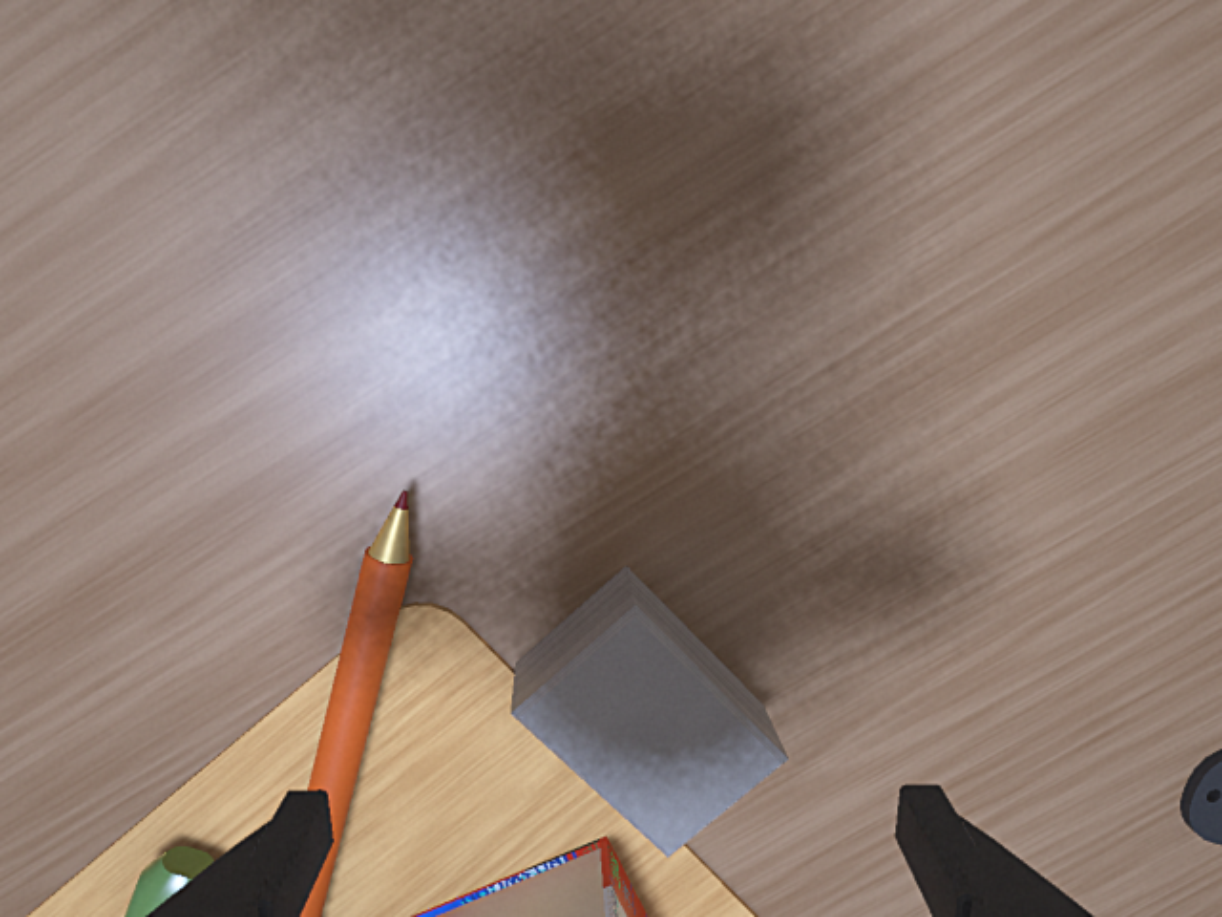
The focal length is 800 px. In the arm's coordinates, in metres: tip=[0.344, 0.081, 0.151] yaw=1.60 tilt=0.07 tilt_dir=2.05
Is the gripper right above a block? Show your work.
Block: at (646, 713)
Going straight down, the gripper lands at: (596, 644)
Error right in the image ≈ 0.011 m
Error up in the image ≈ -0.015 m
Image right, in the arm's axes = (cos(yaw), sin(yaw)) = (cos(1.60), sin(1.60)) = (-0.029, 1.000)
Image up, in the arm's axes = (-sin(yaw), cos(yaw)) = (-1.000, -0.029)
Move = error right * image right + error up * image up = 0.011 * (-0.029, 1.000) + (-0.015) * (-1.000, -0.029) = (0.015, 0.011) m
Goal = tip + move = (0.344, 0.081) + (0.015, 0.011) = (0.359, 0.092) m
Length of the move = sqrt(0.015^2 + 0.011^2) = 0.019 m
Lined up (within 0.02 m)? 0.019 < 0.02, so yes
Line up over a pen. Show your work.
Pen: at (359, 679)
Going straight down, the gripper lands at: (596, 644)
Error right in the image ≈ -0.051 m
Error up in the image ≈ -0.012 m
Image right, in the arm's axes = (cos(yaw), sin(yaw)) = (cos(1.60), sin(1.60)) = (-0.029, 1.000)
Image up, in the arm's axes = (-sin(yaw), cos(yaw)) = (-1.000, -0.029)
Move = error right * image right + error up * image up = -0.051 * (-0.029, 1.000) + (-0.012) * (-1.000, -0.029) = (0.013, -0.051) m
Goal = tip + move = (0.344, 0.081) + (0.013, -0.051) = (0.357, 0.030) m
Length of the move = sqrt(0.013^2 + (-0.051)^2) = 0.053 m
Lined up before moving (within 0.02 m)? 0.053 >= 0.02, so no
